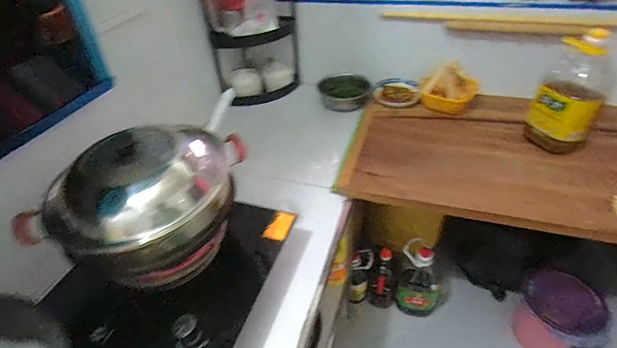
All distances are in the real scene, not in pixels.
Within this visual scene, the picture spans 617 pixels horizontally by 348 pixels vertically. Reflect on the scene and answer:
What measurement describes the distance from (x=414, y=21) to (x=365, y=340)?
4.512 ft

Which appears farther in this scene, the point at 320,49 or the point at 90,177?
the point at 320,49

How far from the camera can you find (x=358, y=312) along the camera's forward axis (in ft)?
5.309

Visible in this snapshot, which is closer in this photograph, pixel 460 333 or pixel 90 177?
pixel 90 177

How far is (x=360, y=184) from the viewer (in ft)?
3.321

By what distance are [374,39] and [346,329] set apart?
1.277m

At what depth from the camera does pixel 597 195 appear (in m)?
0.924

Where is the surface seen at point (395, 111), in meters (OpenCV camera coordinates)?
(0.319, -0.228, 1.301)

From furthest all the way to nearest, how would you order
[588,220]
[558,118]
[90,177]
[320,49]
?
[320,49], [558,118], [588,220], [90,177]

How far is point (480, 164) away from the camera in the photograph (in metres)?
1.101

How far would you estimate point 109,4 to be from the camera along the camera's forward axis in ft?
3.277

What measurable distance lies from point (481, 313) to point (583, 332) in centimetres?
45.9

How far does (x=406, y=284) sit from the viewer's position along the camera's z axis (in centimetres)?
138.6

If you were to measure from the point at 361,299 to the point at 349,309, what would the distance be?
99 millimetres

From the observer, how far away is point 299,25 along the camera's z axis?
141.7 cm

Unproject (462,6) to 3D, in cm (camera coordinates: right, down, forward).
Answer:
(52.1, -56.7, 119.6)

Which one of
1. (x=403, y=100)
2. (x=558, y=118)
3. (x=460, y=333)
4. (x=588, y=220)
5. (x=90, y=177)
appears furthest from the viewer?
(x=460, y=333)

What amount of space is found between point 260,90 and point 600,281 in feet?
4.615

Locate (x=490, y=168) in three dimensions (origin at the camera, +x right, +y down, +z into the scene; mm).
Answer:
(560, -17, 1087)

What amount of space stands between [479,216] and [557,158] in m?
0.317

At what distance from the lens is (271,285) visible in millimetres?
740

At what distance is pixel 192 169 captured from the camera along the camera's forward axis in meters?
0.639
